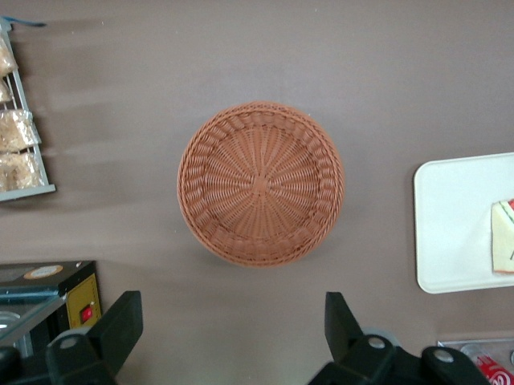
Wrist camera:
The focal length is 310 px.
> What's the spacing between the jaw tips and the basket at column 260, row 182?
43 centimetres
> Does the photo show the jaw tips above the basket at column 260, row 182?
no
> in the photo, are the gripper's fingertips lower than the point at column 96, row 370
no
